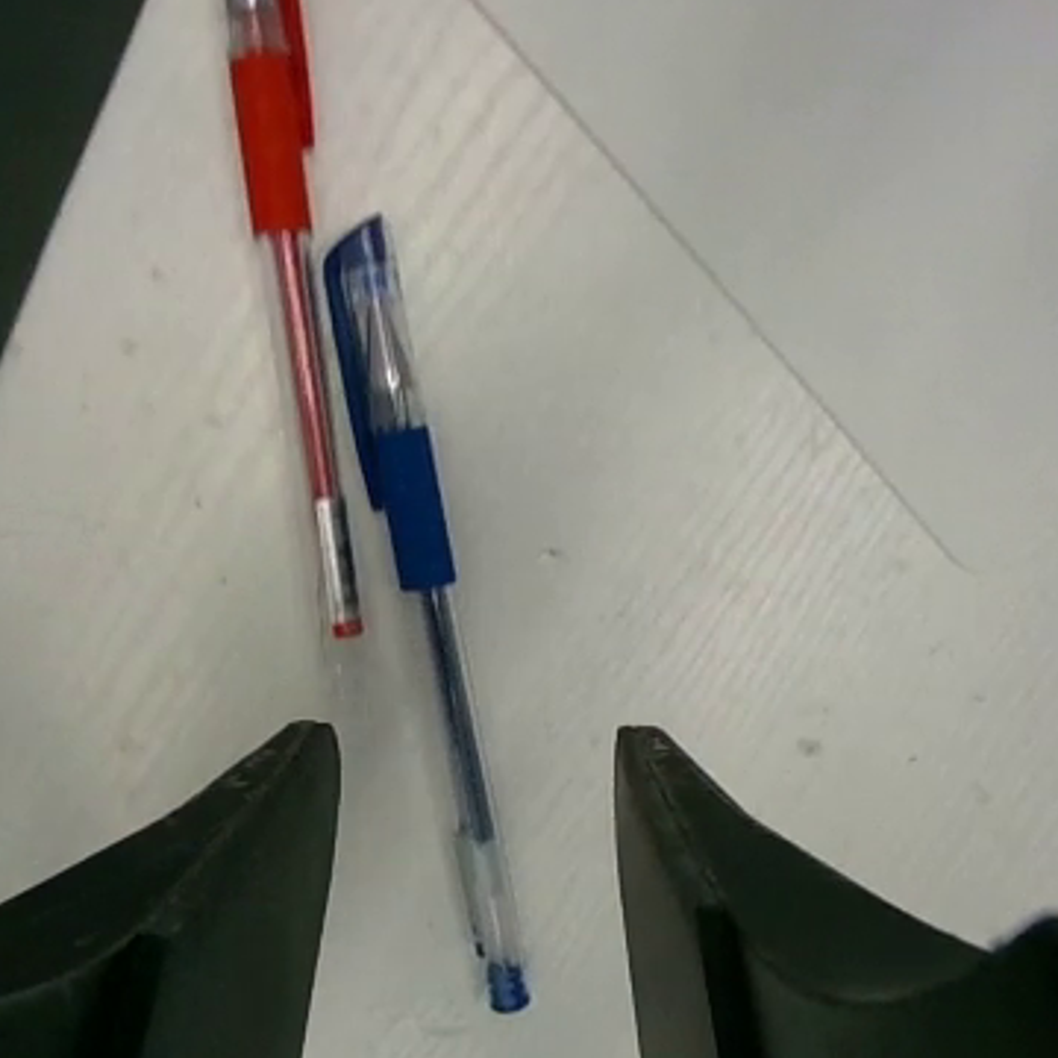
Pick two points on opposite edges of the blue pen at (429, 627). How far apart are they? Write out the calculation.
Real size: about 14.9 cm
Edges: (350, 235), (508, 1012)
Size in the image = sqrt((508 - 350)^2 + (1012 - 235)^2) = 793 px
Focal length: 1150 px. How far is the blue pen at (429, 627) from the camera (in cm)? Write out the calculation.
Depth = focal length * real size / size in the image = 1150 * 14.9 / 793 = 21.6 cm
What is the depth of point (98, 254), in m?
0.200
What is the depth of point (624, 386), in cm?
21.5
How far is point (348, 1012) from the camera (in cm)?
22.7
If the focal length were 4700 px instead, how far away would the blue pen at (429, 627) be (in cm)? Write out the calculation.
Depth = focal length * real size / size in the image = 4700 * 14.9 / 793 = 88.3 cm
